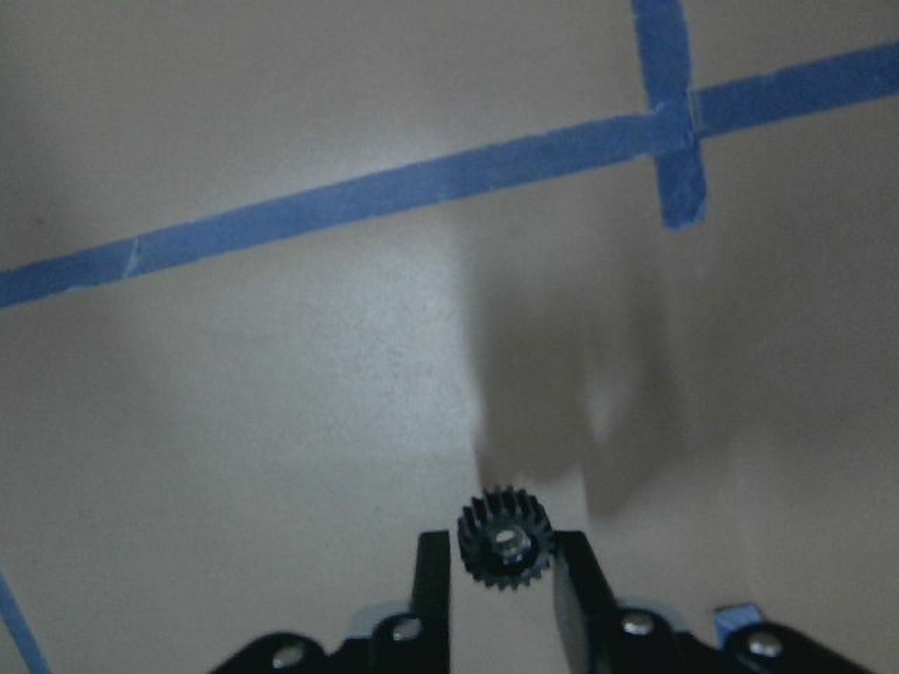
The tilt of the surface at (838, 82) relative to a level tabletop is 0 deg.
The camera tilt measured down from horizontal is 68 deg.
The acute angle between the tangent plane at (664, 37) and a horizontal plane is 0 deg.
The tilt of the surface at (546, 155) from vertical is 90 deg.
